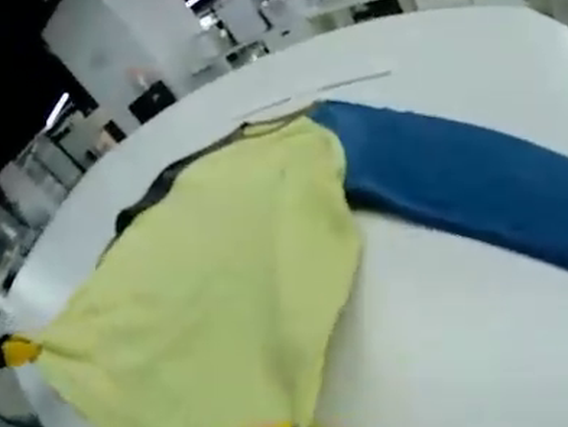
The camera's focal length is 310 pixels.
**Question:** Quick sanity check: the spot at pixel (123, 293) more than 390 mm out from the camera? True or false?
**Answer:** false

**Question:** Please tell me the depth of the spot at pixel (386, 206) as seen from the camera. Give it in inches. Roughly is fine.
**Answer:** 8 in.

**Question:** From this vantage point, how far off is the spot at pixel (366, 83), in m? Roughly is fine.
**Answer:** Estimated at 0.40 m.

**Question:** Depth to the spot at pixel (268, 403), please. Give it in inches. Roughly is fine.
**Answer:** Maybe 5 in.

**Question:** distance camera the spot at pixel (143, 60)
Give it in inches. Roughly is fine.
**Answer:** 94 in.

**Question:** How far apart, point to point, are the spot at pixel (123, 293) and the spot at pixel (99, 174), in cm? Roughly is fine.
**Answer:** Roughly 114 cm.

